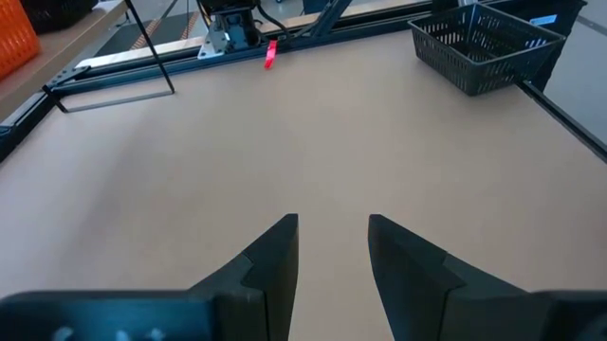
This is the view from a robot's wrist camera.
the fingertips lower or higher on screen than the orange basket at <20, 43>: lower
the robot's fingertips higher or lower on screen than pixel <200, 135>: lower
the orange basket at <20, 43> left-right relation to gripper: left
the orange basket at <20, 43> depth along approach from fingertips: 8.0 in
